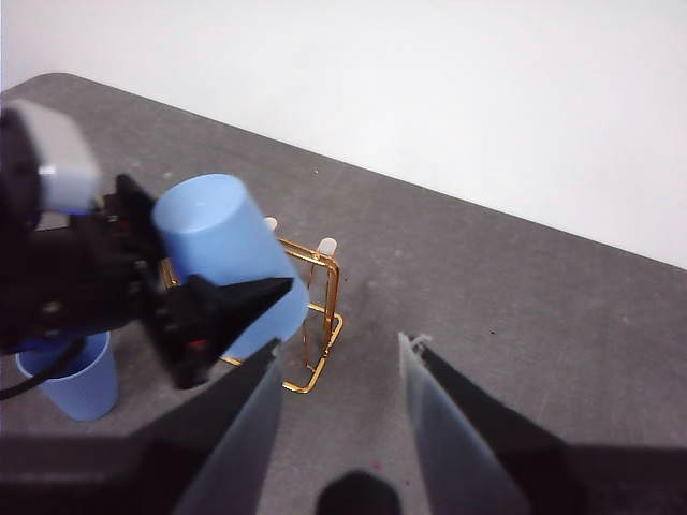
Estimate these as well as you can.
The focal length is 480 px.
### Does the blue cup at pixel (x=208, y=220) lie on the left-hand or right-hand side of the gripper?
That's left.

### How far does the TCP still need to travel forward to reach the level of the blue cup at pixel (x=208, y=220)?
The blue cup at pixel (x=208, y=220): 6.2 inches.

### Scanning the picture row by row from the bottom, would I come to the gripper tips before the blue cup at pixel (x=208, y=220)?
Yes.

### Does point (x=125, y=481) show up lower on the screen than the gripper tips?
Yes.

